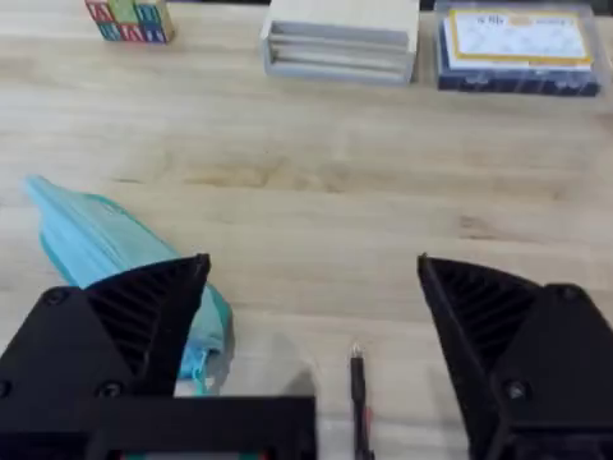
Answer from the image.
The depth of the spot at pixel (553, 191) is 49.6 cm.
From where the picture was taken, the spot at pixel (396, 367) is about 41.0 cm away.
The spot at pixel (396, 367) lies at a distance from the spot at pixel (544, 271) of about 17.6 cm.
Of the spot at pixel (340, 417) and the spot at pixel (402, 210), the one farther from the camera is the spot at pixel (402, 210).
